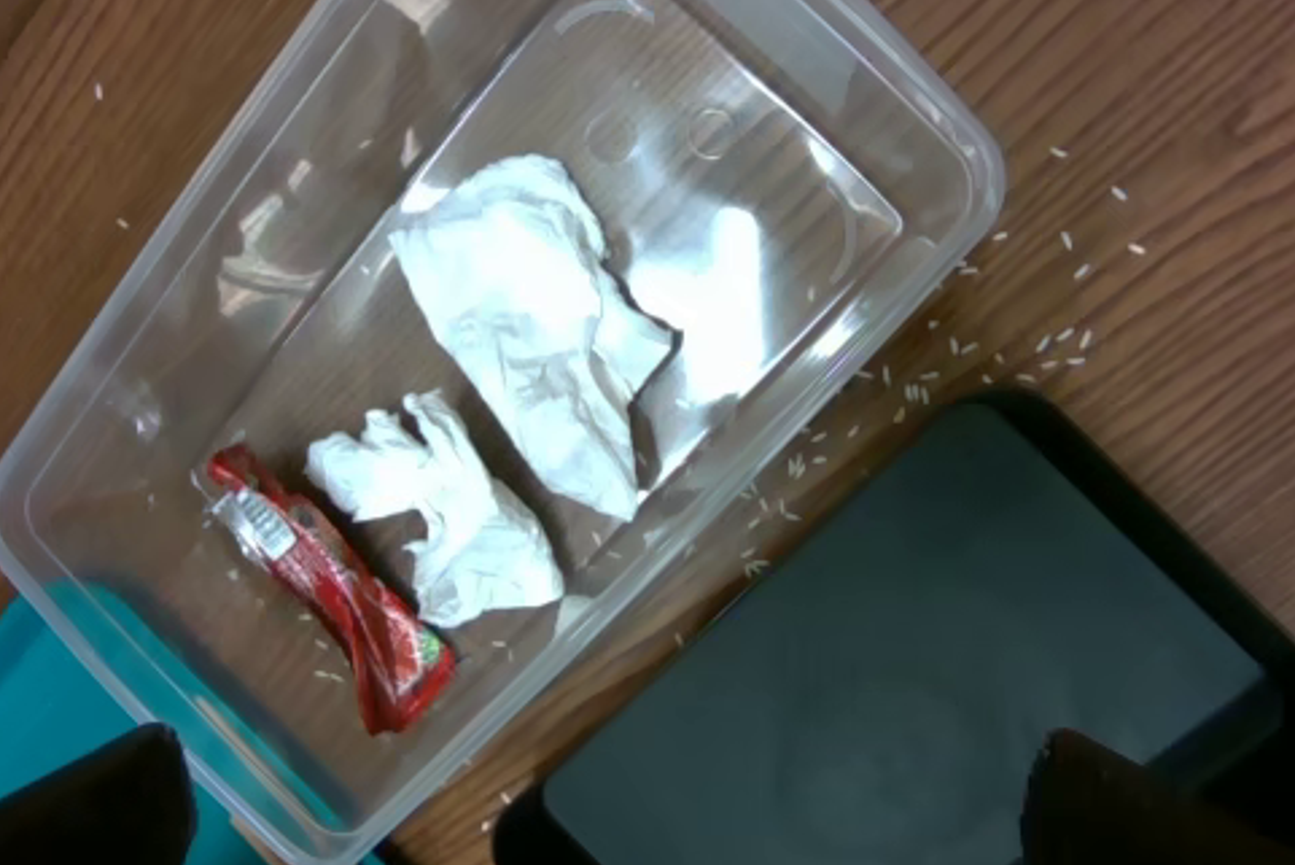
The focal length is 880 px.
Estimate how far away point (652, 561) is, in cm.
26.6
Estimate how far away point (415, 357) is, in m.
0.365
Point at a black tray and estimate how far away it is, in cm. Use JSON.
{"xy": [965, 701], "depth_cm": 33.4}
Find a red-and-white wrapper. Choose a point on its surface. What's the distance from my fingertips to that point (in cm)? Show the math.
Where the fingertips would meet: at (601, 775), depth ≈ 9.5 cm
Red-and-white wrapper: at (332, 580), depth ≈ 36.6 cm
Forward = object depth − fingertip depth = 36.6 − 9.5 = 27.1 cm
Right of the fingertips ≈ -11.3 cm
Down from the fingertips ≈ 1.8 cm
Total distance = √(forward² + right² + down²) = √(27.1² + (-11.3)² + 1.8²) = 29.4 cm
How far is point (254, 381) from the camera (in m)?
0.381
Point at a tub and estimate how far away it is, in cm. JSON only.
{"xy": [127, 435], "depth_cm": 34.1}
